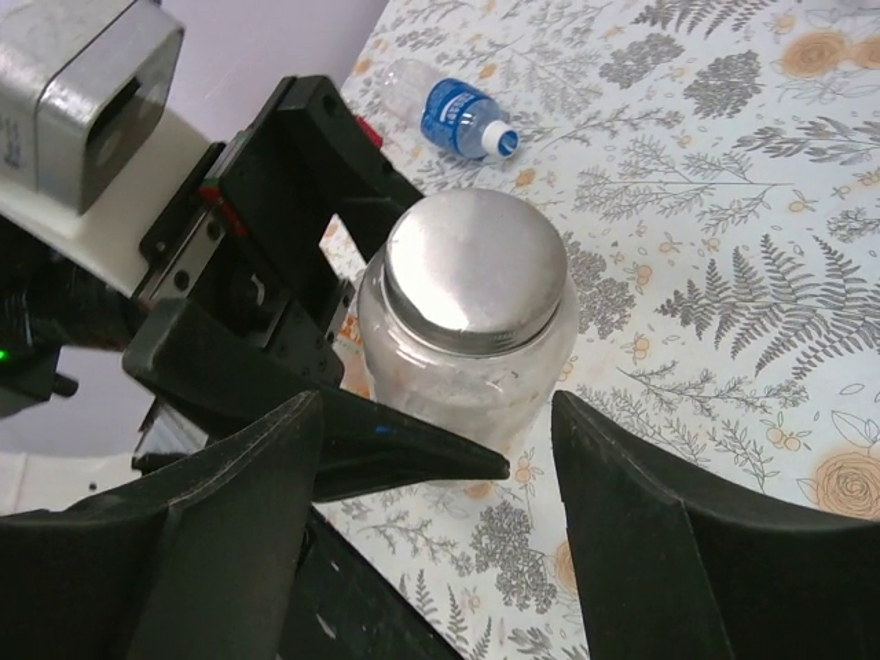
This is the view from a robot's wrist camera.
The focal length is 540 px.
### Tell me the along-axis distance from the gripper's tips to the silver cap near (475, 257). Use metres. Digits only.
0.034

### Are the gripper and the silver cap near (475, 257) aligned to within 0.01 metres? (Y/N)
N

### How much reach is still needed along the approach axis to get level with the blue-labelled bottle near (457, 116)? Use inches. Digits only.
16.5

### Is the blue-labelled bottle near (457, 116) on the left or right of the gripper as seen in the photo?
right

